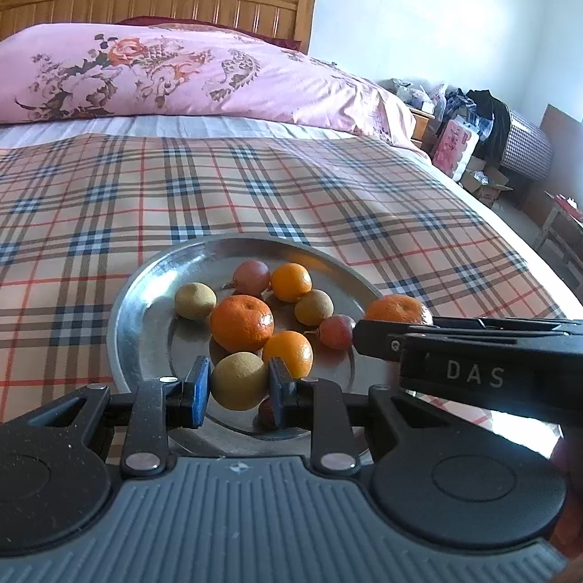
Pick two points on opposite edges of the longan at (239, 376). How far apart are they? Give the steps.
Real size ≈ 2.5 cm
Edge pixels: (239, 352), (239, 411)
Size in the image = 411 - 352 = 59 px
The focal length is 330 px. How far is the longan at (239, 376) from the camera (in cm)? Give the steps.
Distance from the camera = focal length · real size / size in the image = 330 · 2.5 / 59 = 14.0 cm
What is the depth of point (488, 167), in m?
2.06
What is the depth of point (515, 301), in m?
0.29
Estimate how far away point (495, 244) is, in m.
0.35
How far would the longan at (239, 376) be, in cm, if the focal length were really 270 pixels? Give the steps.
Distance from the camera = focal length · real size / size in the image = 270 · 2.5 / 59 = 11.4 cm
